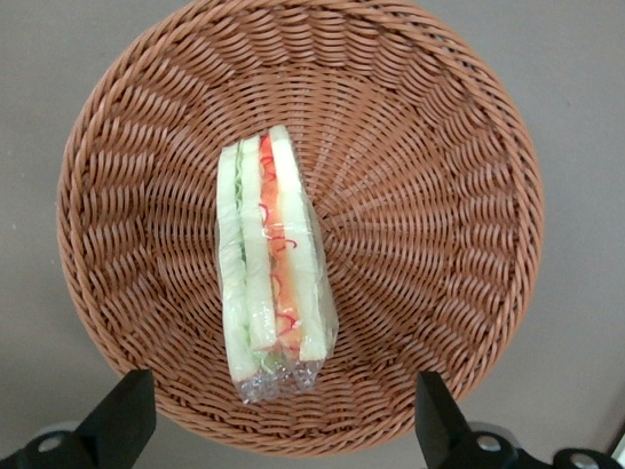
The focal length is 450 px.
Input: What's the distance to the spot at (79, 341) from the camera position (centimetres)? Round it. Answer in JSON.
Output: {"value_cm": 34}
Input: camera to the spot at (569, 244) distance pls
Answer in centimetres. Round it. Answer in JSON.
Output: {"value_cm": 32}
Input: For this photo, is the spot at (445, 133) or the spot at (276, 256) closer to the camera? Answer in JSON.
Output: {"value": "spot at (276, 256)"}
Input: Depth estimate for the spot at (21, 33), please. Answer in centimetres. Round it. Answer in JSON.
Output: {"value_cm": 30}
